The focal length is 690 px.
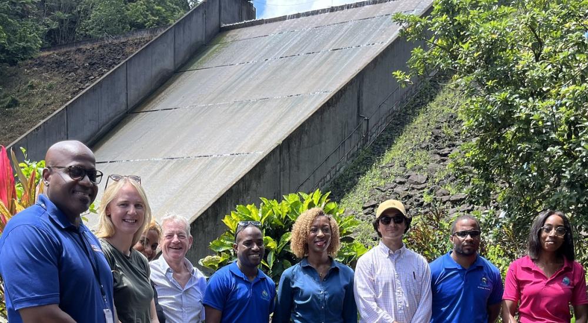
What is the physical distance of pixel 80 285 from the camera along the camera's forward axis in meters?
3.11

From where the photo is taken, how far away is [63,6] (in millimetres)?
36625

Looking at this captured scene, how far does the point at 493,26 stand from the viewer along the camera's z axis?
7.99m

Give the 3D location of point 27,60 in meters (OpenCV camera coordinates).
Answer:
(-10.63, -4.03, 27.41)

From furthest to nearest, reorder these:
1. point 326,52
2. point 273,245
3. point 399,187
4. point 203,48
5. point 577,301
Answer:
point 203,48 → point 326,52 → point 399,187 → point 273,245 → point 577,301

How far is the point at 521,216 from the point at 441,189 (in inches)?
168

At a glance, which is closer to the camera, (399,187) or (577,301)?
(577,301)

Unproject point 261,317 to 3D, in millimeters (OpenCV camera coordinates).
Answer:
(-254, 1216, 5344)

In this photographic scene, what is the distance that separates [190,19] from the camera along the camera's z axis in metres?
22.2

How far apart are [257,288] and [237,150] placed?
8.98 m

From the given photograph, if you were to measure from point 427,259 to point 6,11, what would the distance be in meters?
26.1

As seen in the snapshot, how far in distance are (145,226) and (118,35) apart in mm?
23983

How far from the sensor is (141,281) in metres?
4.18

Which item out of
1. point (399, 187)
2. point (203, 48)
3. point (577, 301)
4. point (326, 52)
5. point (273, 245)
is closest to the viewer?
point (577, 301)

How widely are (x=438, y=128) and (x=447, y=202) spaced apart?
11.1ft

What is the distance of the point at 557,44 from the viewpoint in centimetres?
785

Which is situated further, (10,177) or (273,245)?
(273,245)

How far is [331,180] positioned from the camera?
14.2 metres

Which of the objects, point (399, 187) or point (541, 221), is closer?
point (541, 221)

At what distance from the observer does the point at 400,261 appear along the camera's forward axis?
5523 millimetres

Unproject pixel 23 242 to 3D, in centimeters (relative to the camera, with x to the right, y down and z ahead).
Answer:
(-116, 35, 296)

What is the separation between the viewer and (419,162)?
1337cm

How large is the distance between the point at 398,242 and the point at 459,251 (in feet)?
1.61
